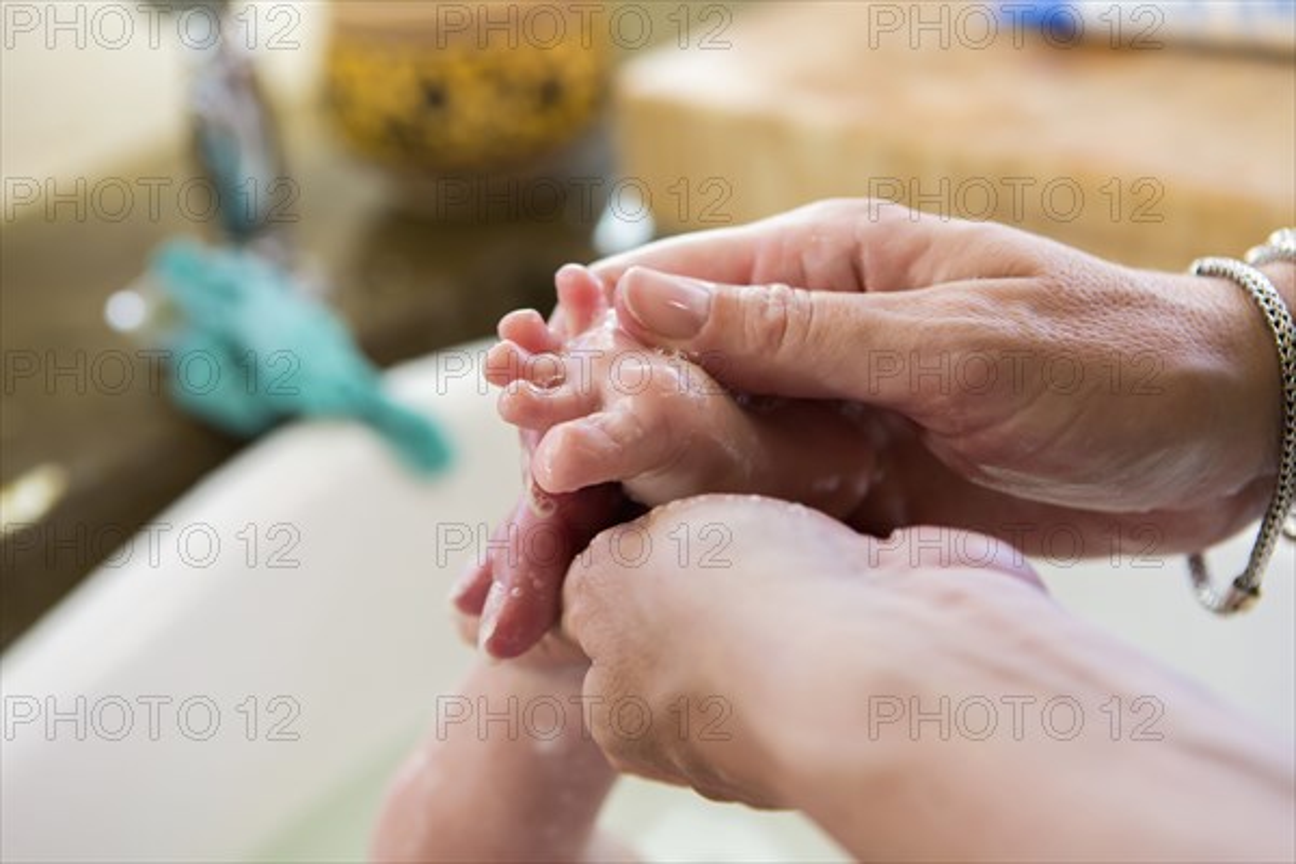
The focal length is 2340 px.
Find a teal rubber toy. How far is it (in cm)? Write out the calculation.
Position in the image: (273, 353)
Endpoints: (152, 273), (448, 465)
Size in the image = √((448 - 152)² + (465 - 273)²) = 353 px
Actual size ≈ 8.5 cm
Depth = focal length × actual size / size in the image = 2340 × 8.5 / 353 = 56.3 cm
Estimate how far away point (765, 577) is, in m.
0.323
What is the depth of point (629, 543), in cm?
35.0
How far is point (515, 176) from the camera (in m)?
0.678
